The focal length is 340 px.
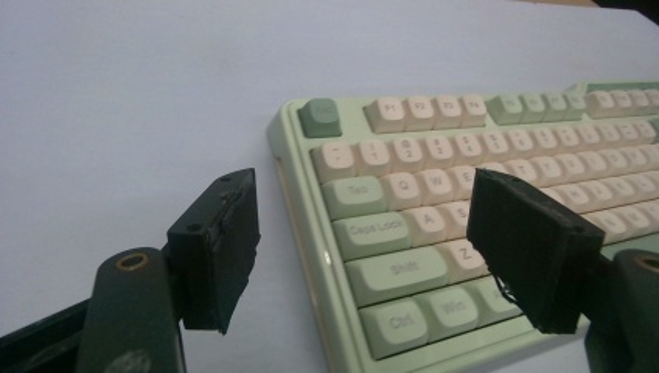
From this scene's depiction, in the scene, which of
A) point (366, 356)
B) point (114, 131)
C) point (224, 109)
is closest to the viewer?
point (366, 356)

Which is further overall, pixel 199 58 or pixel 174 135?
pixel 199 58

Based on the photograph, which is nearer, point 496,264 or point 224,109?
point 496,264

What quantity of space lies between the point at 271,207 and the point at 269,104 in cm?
7.9

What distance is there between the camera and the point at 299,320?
0.144m

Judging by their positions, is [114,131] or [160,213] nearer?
[160,213]

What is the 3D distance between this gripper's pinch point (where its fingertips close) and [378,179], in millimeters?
52

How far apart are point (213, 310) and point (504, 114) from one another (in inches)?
7.87

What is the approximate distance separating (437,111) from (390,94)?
0.233 ft

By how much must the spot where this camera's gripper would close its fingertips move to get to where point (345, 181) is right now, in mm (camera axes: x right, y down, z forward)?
(-3, -4, 39)

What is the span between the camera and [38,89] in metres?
0.189

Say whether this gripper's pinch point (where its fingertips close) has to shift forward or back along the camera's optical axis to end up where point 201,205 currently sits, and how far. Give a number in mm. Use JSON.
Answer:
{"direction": "back", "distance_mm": 34}

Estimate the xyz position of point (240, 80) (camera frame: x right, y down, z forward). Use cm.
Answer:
(-6.1, -7.2, 22.8)

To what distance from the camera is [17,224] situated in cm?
14.4

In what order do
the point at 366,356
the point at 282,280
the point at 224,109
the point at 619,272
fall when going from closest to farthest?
the point at 619,272 < the point at 366,356 < the point at 282,280 < the point at 224,109

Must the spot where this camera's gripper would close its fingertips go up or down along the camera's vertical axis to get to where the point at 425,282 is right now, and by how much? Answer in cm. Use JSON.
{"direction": "down", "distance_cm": 3.6}

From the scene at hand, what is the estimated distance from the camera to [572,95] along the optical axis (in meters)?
0.227

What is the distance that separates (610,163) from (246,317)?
0.226 m

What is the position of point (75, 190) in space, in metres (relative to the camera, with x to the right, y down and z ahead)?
(-0.120, 0.002, 0.158)

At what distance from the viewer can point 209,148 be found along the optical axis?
0.620 feet

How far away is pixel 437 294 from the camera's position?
0.132 meters

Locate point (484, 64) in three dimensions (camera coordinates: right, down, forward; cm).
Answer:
(14.3, -11.3, 31.1)

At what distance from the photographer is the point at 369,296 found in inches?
4.99

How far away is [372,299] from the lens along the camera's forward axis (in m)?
0.127

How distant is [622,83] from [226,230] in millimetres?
337

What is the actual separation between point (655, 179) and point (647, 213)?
0.116ft

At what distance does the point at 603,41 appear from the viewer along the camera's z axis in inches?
15.98
